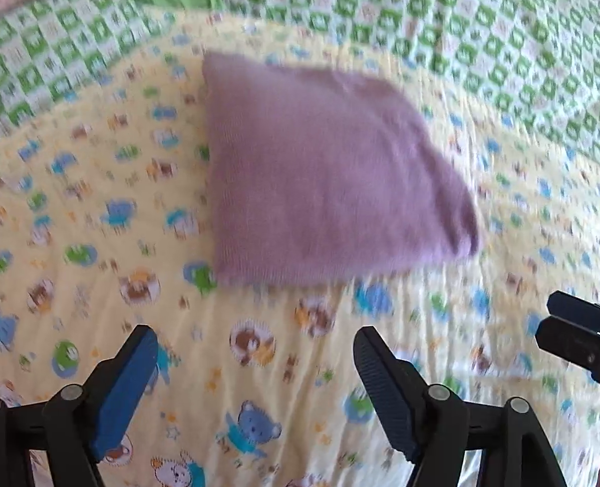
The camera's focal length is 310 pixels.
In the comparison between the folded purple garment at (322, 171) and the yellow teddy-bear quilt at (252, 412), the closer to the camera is the yellow teddy-bear quilt.
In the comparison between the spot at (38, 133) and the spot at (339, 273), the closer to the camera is the spot at (339, 273).
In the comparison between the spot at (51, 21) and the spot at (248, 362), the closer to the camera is the spot at (248, 362).
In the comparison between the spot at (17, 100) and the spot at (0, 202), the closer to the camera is the spot at (0, 202).
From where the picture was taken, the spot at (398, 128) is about 28.2 cm away.
